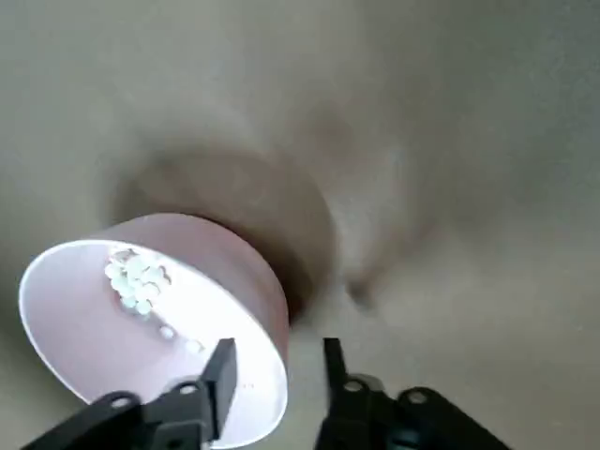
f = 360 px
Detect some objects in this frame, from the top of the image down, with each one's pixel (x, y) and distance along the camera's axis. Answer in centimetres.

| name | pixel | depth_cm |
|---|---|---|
| small white ball | [151, 260] | 17.6 |
| small white ball | [134, 266] | 18.0 |
| small white ball | [112, 271] | 18.1 |
| small white ball | [119, 283] | 18.5 |
| small white ball | [126, 290] | 18.8 |
| small white ball | [150, 291] | 18.6 |
| small white ball | [130, 302] | 19.2 |
| small white ball | [143, 307] | 19.4 |
| pink cup | [71, 316] | 16.9 |
| small white ball | [166, 332] | 20.1 |
| small white ball | [191, 346] | 20.3 |

